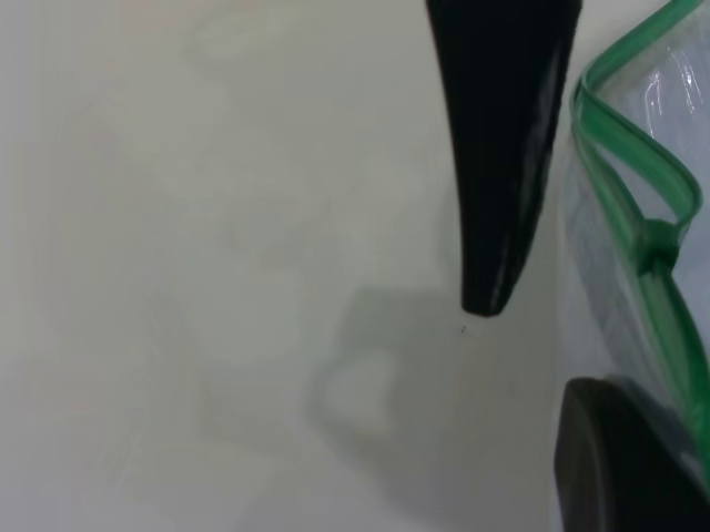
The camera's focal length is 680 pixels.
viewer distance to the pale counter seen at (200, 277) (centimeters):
31.0
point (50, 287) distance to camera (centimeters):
31.9
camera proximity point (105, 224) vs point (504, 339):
point (504, 339)
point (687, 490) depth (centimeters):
9.2
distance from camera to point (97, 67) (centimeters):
38.3
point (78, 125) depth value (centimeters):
36.4
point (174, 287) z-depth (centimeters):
31.0
